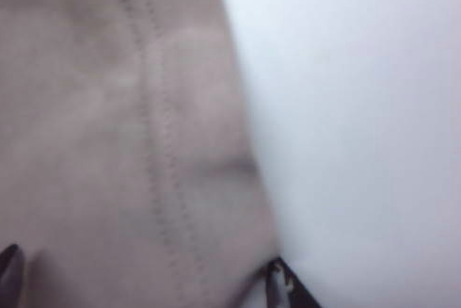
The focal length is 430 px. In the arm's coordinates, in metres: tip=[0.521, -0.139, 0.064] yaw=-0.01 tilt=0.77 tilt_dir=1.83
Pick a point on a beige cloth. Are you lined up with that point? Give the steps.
Beige cloth: at (62, 108)
Where the gripper would land if it went straight down: (159, 251)
Error right in the picture ≈ -0.030 m
Error up in the picture ≈ 0.036 m
Picture right, in the arm's axes = (cos(yaw), sin(yaw)) = (cos(-0.01), sin(-0.01)) = (1.000, -0.010)
Picture up, in the arm's axes = (-sin(yaw), cos(yaw)) = (0.010, 1.000)
Move = error right · picture right + error up · picture up = -0.030 · (1.000, -0.010) + 0.036 · (0.010, 1.000) = (-0.030, 0.036) m
New position = tip + move = (0.521, -0.139) + (-0.030, 0.036) = (0.491, -0.103) m
Distance to move = √((-0.030)² + 0.036²) = 0.047 m
Lined up (within 0.02 m)? 0.047 ≥ 0.02, so no
